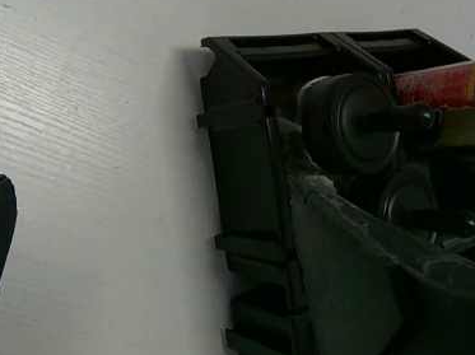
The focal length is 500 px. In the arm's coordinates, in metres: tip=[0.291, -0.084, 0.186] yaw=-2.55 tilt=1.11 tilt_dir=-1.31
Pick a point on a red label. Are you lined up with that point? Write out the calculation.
Red label: pixel (473, 84)
Spot straight below the gripper: (3, 188)
Offset right in the picture ≈ 0.266 m
Offset up in the picture ≈ 0.069 m
Picture right, in the arm's axes = (cos(yaw), sin(yaw)) = (cos(-2.55), sin(-2.55)) = (-0.830, -0.558)
Picture up, in the arm's axes = (-sin(yaw), cos(yaw)) = (0.558, -0.830)
Move = offset right * picture right + offset up * picture up = 0.266 * (-0.830, -0.558) + 0.069 * (0.558, -0.830) = (-0.182, -0.206) m
Target = tip + move = (0.291, -0.084) + (-0.182, -0.206) = (0.109, -0.290) m
Length of the move = sqrt((-0.182)^2 + (-0.206)^2) = 0.275 m
Lined up (within 0.02 m)? 0.275 >= 0.02, so no
